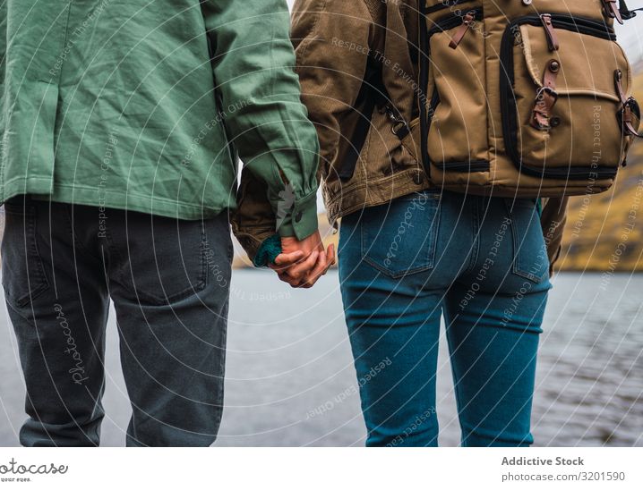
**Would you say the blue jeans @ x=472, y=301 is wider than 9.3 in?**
yes

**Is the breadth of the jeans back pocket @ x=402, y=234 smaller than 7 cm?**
no

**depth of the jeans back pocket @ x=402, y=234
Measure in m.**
1.713 m

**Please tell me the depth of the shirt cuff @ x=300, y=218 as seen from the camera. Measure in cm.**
173.9 cm

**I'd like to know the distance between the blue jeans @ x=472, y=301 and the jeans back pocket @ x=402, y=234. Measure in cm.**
19.3 cm

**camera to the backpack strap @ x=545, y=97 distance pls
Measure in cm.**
165.8 cm

